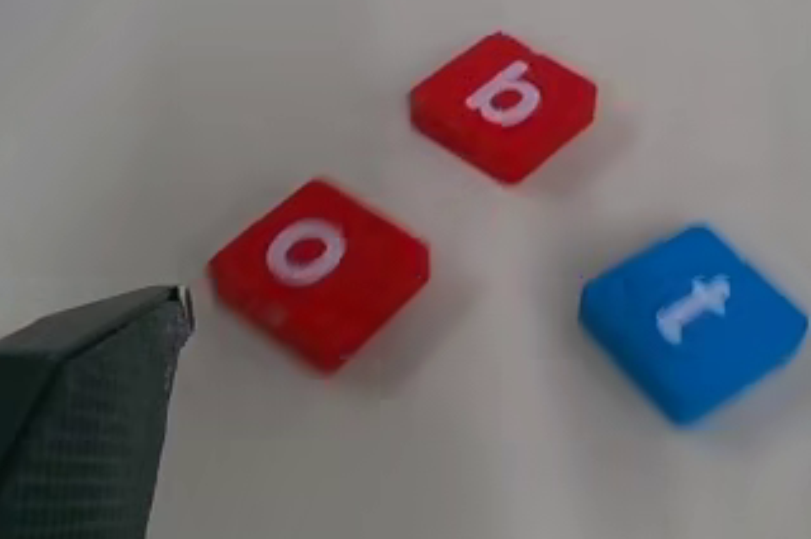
The real width of the end blue block @ x=685, y=315 is roughly 0.033 m.
Looking through the camera, the end blue block @ x=685, y=315 is about 0.183 m away.
